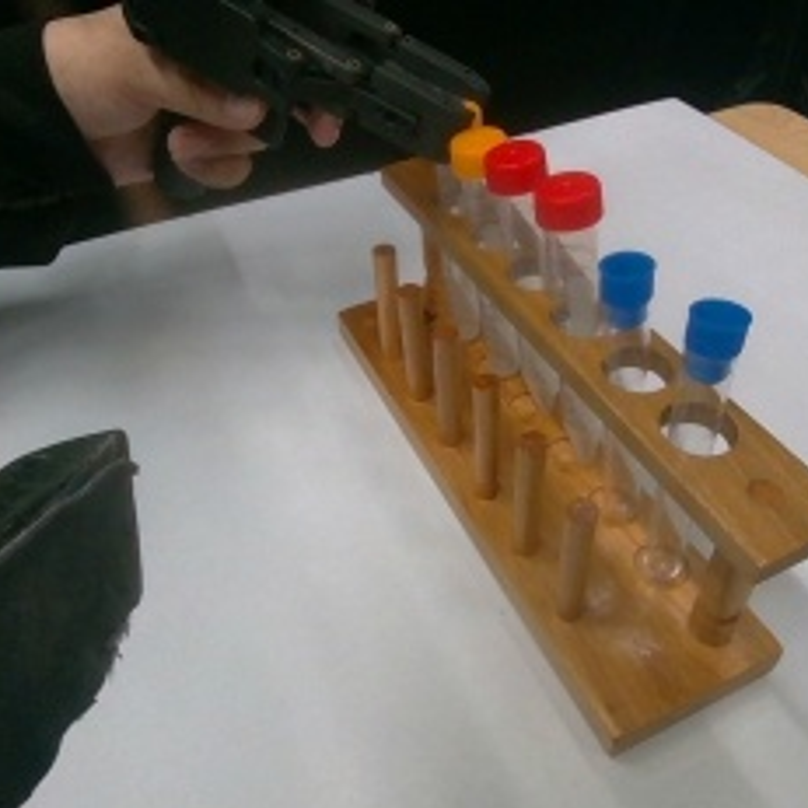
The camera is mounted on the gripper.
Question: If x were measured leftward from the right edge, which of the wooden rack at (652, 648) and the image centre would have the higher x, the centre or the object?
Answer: The centre

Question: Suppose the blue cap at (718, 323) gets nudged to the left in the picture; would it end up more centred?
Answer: Yes

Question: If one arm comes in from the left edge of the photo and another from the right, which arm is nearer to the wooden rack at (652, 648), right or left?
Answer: Right

